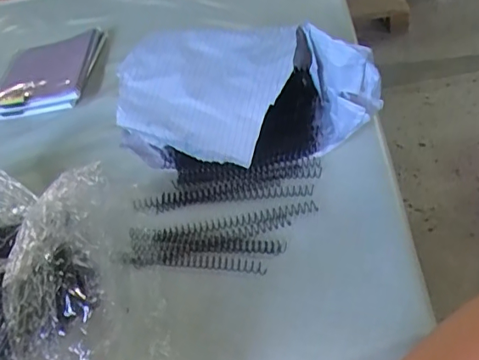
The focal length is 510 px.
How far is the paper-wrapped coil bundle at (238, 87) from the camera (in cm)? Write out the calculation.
Endpoints: (116, 105), (381, 92)
Real span ~ 30.3 cm
Apparent span = sqrt((381 - 116)**2 + (105 - 92)**2) = 265 px
Distance = focal length * real span / apparent span = 510 * 30.3 / 265 = 58.3 cm
